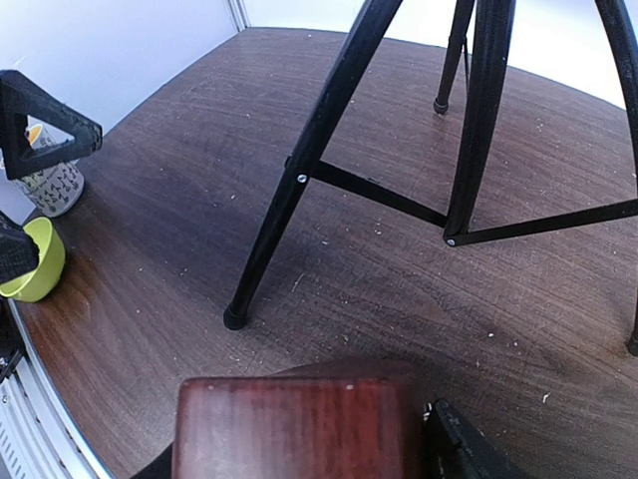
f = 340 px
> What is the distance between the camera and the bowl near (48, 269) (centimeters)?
It's 29.9 cm away.
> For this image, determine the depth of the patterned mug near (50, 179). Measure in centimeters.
Approximately 35.9 cm.
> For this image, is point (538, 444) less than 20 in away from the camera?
Yes.
